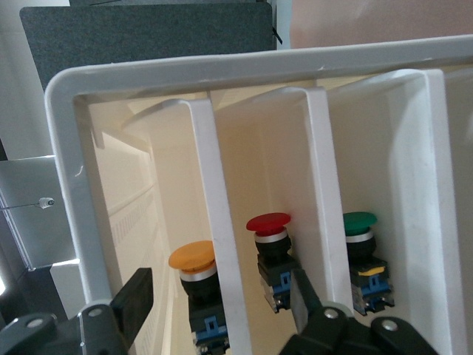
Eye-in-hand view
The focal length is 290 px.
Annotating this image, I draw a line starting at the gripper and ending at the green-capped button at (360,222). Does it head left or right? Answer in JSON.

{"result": "right"}

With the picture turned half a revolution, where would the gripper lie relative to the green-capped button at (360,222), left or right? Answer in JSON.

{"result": "right"}

